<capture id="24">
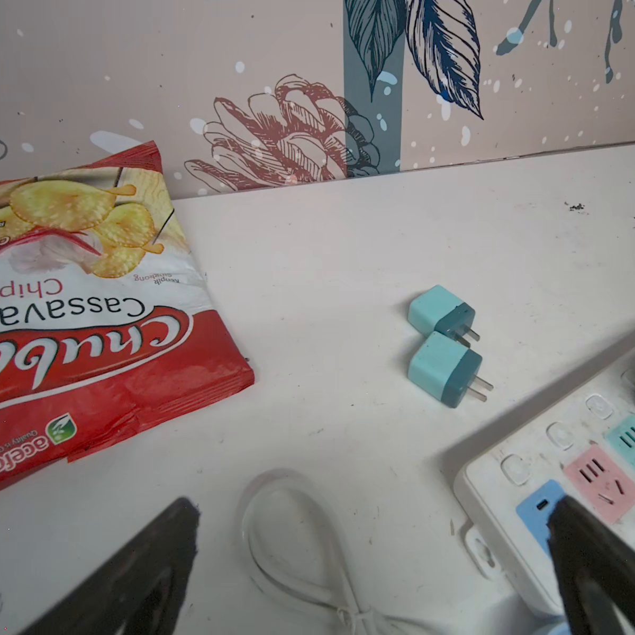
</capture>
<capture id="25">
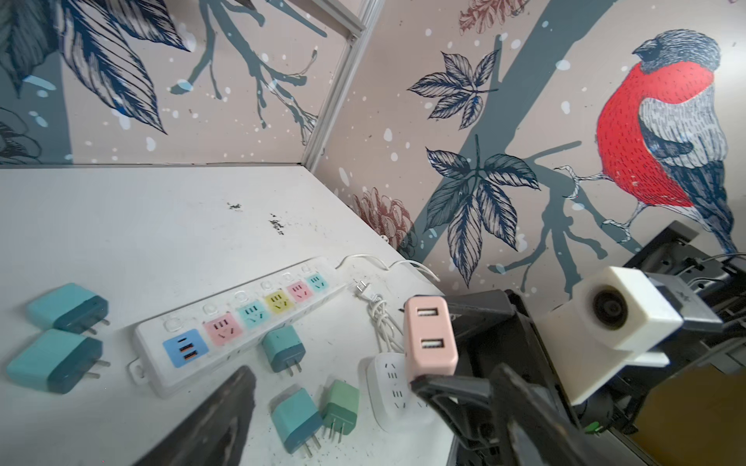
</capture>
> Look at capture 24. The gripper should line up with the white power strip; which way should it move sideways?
Right
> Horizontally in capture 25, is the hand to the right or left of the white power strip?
Right
